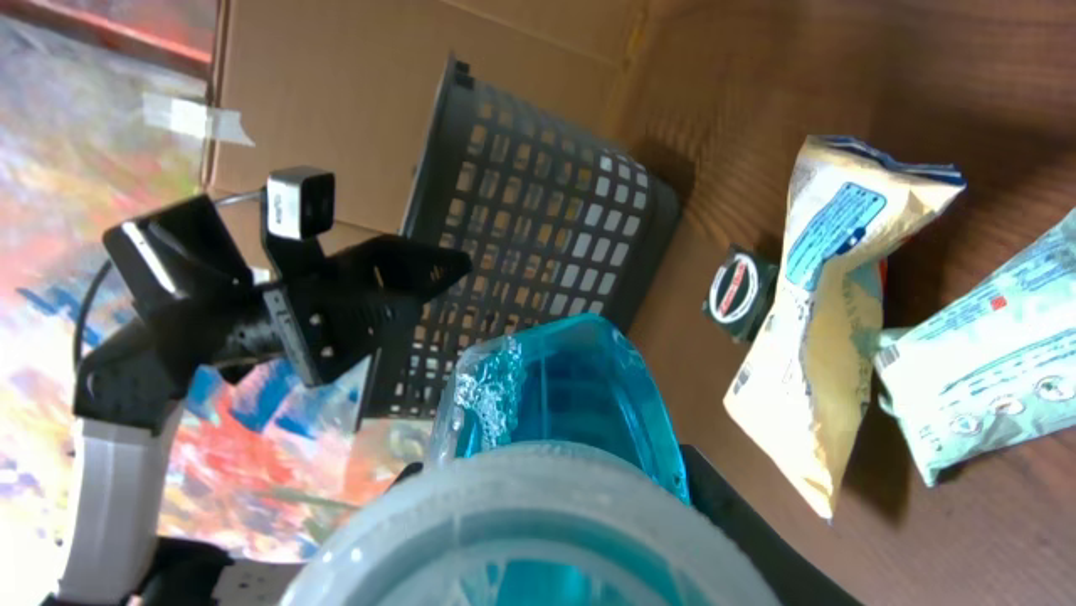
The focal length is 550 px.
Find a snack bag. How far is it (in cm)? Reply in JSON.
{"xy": [865, 199], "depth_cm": 27.0}
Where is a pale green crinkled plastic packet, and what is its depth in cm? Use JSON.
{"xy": [977, 371], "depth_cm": 23.7}
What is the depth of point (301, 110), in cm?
84.4
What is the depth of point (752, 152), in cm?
49.1
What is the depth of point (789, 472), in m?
0.306
